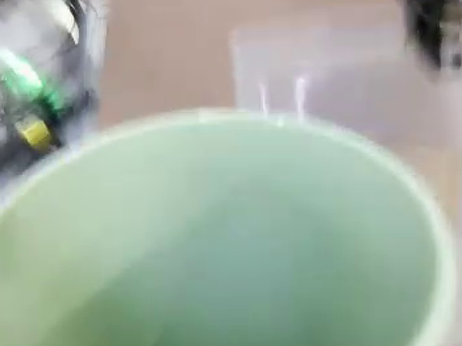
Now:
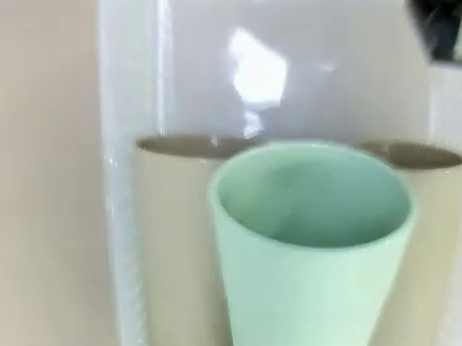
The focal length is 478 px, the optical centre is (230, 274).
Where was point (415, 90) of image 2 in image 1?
[436, 122]
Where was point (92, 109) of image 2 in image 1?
hidden
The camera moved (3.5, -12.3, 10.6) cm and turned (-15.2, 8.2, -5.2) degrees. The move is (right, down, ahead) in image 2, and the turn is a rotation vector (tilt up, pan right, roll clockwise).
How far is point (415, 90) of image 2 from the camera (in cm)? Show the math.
Same point in image 1: (436, 122)
Lens distortion: too large to triangulate
Estimated depth: about 32.4 cm
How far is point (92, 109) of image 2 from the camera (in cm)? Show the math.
Same point in image 1: hidden, so can't triangulate
Estimated depth: about 34.1 cm
